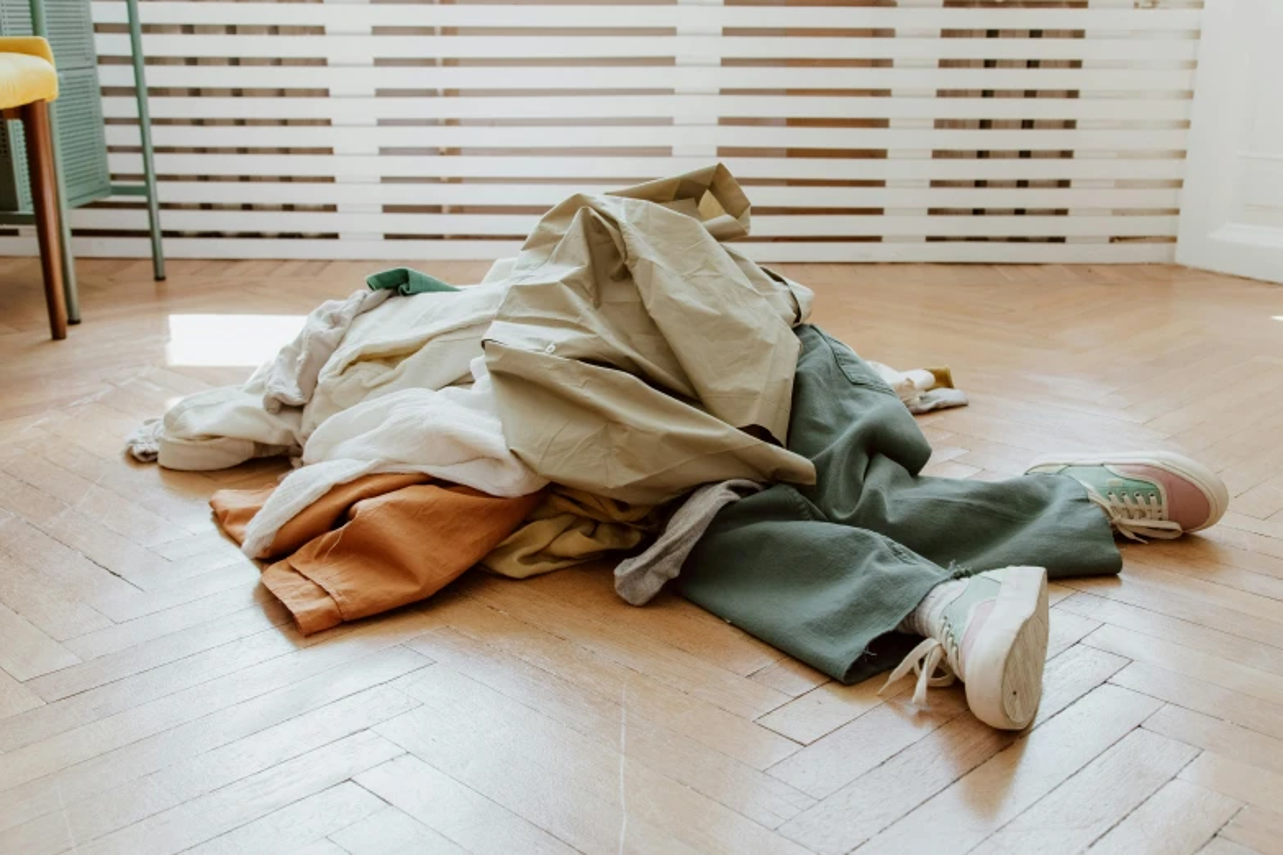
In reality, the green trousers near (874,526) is 0.42 metres wide.
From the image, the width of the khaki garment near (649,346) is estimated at 0.43 metres.
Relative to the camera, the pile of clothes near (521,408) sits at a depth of 2.70 metres.
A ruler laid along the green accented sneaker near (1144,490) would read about 0.27 metres.
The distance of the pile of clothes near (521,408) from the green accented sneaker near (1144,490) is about 0.85 metres.
